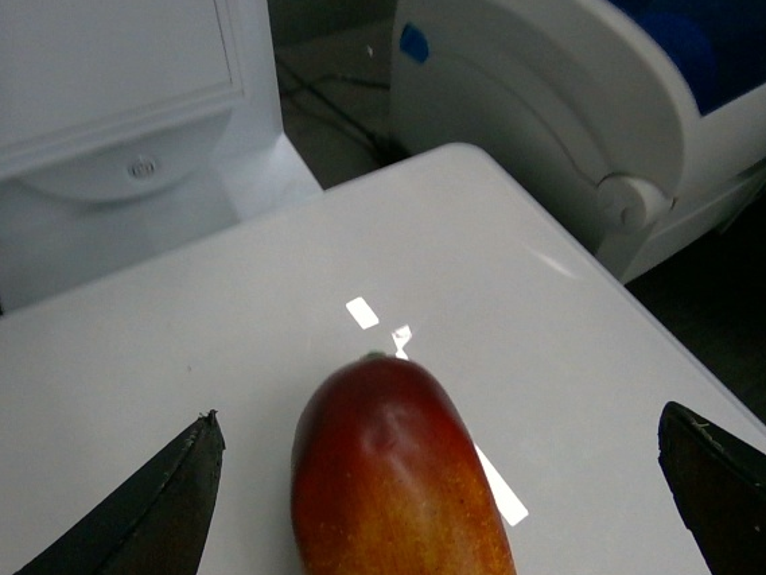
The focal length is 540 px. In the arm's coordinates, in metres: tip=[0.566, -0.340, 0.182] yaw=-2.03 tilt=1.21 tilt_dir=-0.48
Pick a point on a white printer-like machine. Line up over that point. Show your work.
White printer-like machine: at (638, 93)
Spot straight below the gripper: (415, 516)
Gap right in the picture ≈ 0.106 m
Gap up in the picture ≈ 0.176 m
Picture right, in the arm's axes = (cos(yaw), sin(yaw)) = (cos(-2.03), sin(-2.03)) = (-0.443, -0.896)
Picture up, in the arm's axes = (-sin(yaw), cos(yaw)) = (0.896, -0.443)
Move = gap right × picture right + gap up × picture up = 0.106 × (-0.443, -0.896) + 0.176 × (0.896, -0.443) = (0.111, -0.173) m
Goal = tip + move = (0.566, -0.340) + (0.111, -0.173) = (0.677, -0.513) m
Length of the move = √(0.111² + (-0.173)²) = 0.206 m
Already lined up (within 0.02 m)? 0.206 ≥ 0.02, so no
